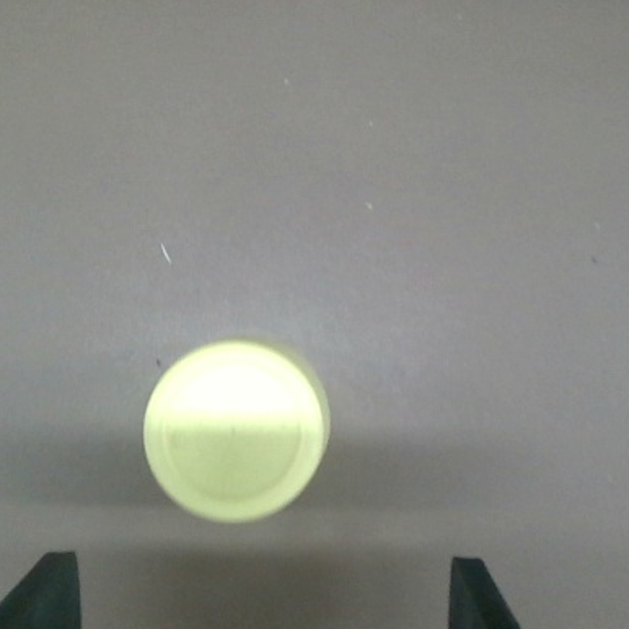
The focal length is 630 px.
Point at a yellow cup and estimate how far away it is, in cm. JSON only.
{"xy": [237, 414], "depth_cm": 19.1}
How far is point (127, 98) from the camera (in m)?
0.287
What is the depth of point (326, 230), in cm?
28.8
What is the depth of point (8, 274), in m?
0.276
